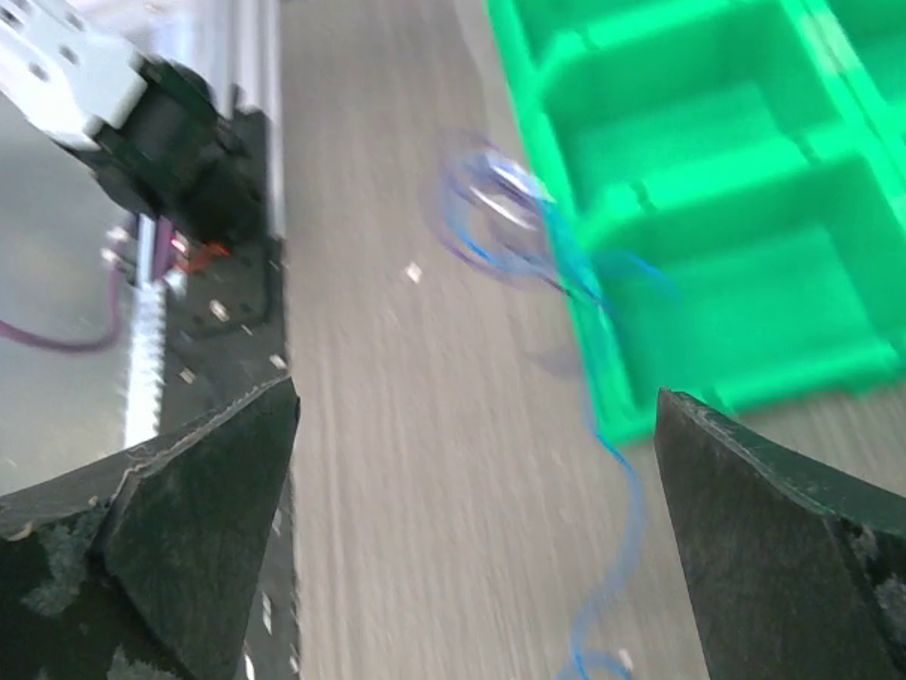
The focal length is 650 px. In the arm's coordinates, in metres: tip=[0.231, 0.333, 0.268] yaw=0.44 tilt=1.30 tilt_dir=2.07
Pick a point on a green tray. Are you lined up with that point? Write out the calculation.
Green tray: at (818, 132)
Spot straight below the gripper: (569, 526)
Gap right in the image ≈ 0.150 m
Gap up in the image ≈ 0.189 m
Image right, in the arm's axes = (cos(yaw), sin(yaw)) = (cos(0.44), sin(0.44)) = (0.905, 0.426)
Image up, in the arm's axes = (-sin(yaw), cos(yaw)) = (-0.426, 0.905)
Move = gap right × image right + gap up × image up = 0.150 × (0.905, 0.426) + 0.189 × (-0.426, 0.905) = (0.055, 0.235) m
Goal = tip + move = (0.231, 0.333) + (0.055, 0.235) = (0.286, 0.568) m
Length of the move = √(0.055² + 0.235²) = 0.241 m
Lined up (within 0.02 m)? 0.241 ≥ 0.02, so no
